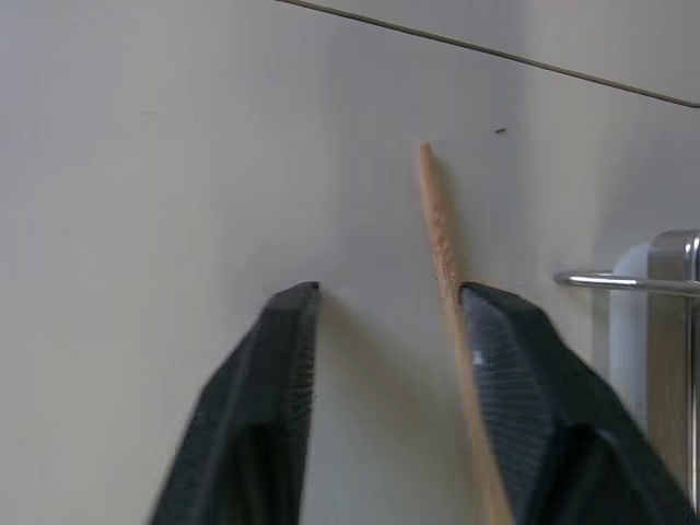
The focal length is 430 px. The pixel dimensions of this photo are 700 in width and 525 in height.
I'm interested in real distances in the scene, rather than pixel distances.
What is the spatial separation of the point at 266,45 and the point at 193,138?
0.029m

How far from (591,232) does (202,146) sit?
10.7cm

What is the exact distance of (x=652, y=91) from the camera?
0.425 feet

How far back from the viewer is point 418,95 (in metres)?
0.114

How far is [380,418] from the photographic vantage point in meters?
0.104

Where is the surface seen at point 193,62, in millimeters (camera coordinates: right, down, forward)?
(-37, -48, 102)

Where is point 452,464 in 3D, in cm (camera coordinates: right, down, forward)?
(2.5, 4.9, 10.5)

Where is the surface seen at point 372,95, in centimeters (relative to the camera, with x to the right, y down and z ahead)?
(0.6, -4.4, 11.1)

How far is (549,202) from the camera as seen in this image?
12.1cm

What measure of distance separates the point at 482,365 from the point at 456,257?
0.099 ft

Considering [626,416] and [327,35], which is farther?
[327,35]

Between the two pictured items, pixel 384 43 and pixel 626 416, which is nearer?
pixel 626 416

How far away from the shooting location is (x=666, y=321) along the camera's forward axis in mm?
102

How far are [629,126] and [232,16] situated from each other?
0.380 feet

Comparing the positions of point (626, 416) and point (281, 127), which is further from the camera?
point (281, 127)

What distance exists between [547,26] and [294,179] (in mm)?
87

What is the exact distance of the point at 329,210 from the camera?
0.351 feet

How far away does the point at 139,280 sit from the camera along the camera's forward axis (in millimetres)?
98

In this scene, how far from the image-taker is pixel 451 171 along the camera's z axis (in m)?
0.114

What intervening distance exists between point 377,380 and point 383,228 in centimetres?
3.8

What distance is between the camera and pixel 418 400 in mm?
106
